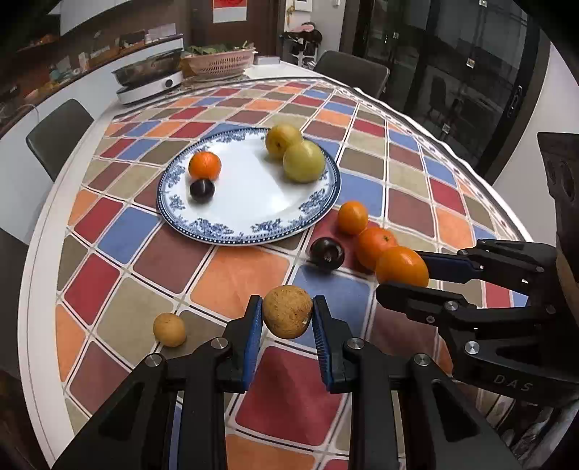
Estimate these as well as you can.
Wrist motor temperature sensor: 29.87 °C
Input: From the camera's viewpoint, is pixel (427, 351) closer in than pixel (415, 80)? Return a boolean.
Output: True
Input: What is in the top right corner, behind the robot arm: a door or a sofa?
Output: Door
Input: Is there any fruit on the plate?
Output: Yes, there is.
Input: Depth of the tablecloth located at (239, 275) minus depth of pixel (181, 344) in millimetres? Use a full sentence.
Output: The tablecloth located at (239, 275) sits deeper in the scene than pixel (181, 344), by 39 mm.
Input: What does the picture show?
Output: A black robot gripper holds a round tan fruit over a table with a colourful checkered covering, where more fruit lies on and around a blue-rimmed plate, with a second black arm on the right.
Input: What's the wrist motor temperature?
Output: The wrist motor temperature is 29.87 °C.
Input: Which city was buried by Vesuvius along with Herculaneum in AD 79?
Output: Pompeii was buried by the eruption of Vesuvius in AD 79.
